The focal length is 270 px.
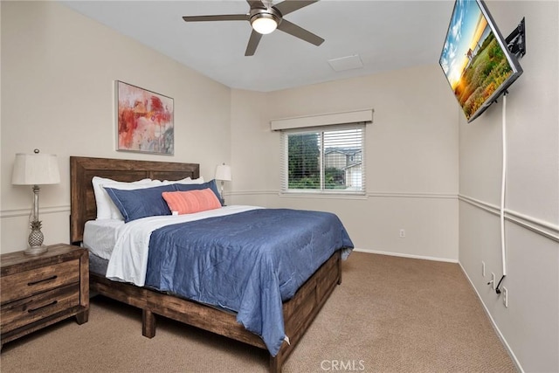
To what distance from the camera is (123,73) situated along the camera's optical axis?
9.66 ft

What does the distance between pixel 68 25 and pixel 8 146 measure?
126 cm

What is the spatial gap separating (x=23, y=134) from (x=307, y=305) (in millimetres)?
2659

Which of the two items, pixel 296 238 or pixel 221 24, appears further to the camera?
pixel 221 24

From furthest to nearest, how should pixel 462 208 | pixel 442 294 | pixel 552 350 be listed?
pixel 462 208, pixel 442 294, pixel 552 350

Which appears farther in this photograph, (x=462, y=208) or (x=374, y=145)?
(x=374, y=145)

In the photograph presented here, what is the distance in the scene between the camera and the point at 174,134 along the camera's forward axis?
3.57 m

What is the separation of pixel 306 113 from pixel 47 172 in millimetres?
3593

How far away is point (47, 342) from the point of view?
189 centimetres

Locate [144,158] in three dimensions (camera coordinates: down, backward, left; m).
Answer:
(-0.34, -3.21, 1.63)

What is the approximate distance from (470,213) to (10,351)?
4.09 metres

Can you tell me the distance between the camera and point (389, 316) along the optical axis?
2229 mm

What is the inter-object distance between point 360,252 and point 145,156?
11.0ft

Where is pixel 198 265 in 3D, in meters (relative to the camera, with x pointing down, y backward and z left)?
(0.51, -1.71, 0.52)

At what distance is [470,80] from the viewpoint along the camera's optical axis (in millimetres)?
1975

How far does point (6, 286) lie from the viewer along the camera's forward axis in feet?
5.61

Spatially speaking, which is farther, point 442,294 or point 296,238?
point 442,294

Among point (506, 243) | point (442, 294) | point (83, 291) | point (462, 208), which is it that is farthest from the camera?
point (462, 208)

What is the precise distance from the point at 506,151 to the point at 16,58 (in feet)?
12.2

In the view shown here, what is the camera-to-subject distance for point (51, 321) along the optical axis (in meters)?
1.94

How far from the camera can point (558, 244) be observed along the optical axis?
116 centimetres

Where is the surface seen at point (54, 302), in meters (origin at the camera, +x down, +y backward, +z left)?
(0.86, -1.96, 1.66)

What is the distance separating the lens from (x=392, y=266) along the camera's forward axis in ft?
11.4
